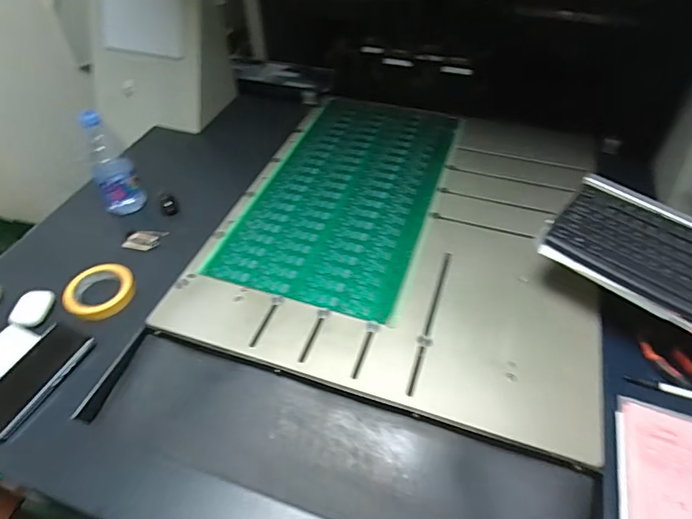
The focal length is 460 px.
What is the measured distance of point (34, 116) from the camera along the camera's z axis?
5.467 ft

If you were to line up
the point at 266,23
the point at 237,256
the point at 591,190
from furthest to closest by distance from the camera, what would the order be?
the point at 266,23
the point at 237,256
the point at 591,190

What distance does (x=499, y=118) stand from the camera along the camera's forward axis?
1.073m

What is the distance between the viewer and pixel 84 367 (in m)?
0.669

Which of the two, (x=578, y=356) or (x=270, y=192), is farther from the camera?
(x=270, y=192)

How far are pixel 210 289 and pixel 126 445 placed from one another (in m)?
0.251

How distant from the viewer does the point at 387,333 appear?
0.683 m

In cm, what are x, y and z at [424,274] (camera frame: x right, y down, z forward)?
(13.0, 2.5, 76.1)

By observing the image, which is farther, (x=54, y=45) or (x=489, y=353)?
(x=54, y=45)

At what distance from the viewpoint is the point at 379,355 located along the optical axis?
659mm

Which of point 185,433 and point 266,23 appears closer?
point 185,433

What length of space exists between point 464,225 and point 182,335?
1.696 ft

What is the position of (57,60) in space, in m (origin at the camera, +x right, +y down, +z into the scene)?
(-1.023, -0.706, 1.640)

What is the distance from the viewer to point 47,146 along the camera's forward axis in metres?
1.738

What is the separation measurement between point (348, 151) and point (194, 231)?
0.370 metres

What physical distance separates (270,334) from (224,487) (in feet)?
0.685

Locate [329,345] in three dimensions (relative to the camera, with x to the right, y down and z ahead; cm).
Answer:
(-2.5, 12.5, 67.2)

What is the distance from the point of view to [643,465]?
21.76 inches

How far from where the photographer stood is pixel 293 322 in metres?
0.696

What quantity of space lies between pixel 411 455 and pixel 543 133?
0.778 meters

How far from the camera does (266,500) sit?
0.558 metres

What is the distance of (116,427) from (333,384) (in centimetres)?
30.2

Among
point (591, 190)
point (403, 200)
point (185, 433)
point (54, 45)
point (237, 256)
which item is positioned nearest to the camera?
point (185, 433)
